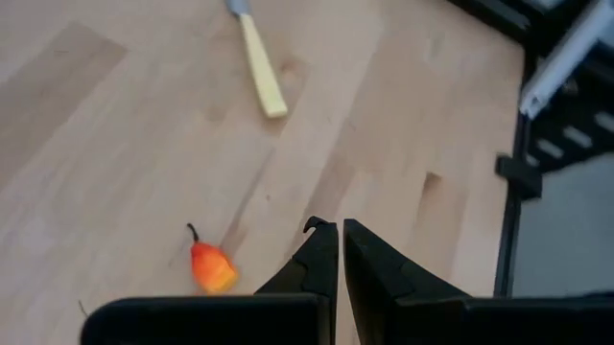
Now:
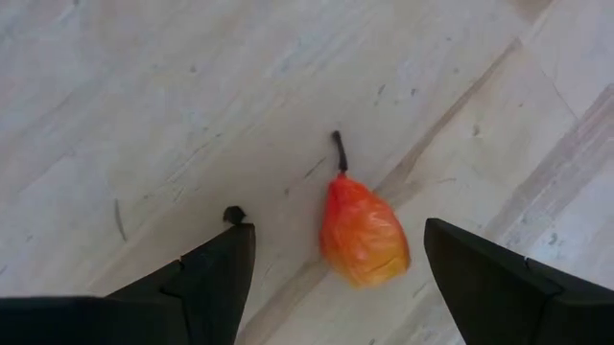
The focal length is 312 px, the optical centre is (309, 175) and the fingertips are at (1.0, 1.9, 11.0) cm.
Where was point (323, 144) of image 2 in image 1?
[184, 230]
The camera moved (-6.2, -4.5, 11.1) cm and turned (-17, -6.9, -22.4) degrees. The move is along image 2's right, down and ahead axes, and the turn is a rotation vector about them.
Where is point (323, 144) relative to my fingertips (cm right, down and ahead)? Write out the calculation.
Match in image 1: (184, 230)
Lens distortion: small
Corrected for the turn = (184, 230) rotated by (17, 6.9, 22.4) degrees = (230, 95)
Parallax in x = 230 - 323 = -93 px
Pixels from centre = 230 - 309 = -79 px
Depth = (focal length * move right - pixels from centre * move ahead) / parallax = (312 * (-6.2) - (-79) * 11.1) / (-93) = (-1934.4 - (-876.9)) / (-93) = -1057.5 / (-93) = 11.4 cm
Right of the camera = (x - centre x) * depth / focal length = (323 - 309) * 11.4 / 312 = 0.5 cm
Down from the camera = (y - centre y) * depth / focal length = (144 - 175) * 11.4 / 312 = -1.1 cm
Offset = (right, down, depth) - fingertips = (0.5, -1.1, 11.4) - (1.0, 1.9, 11.0) = (-0.5, -3.0, 0.4) cm
Between the fingers? no
